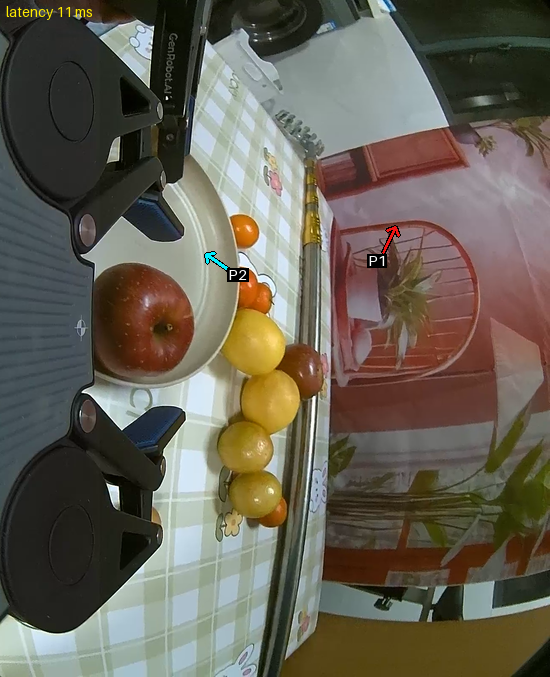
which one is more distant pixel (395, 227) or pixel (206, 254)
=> Pixel (395, 227).
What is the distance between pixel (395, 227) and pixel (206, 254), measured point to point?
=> 65.1 cm.
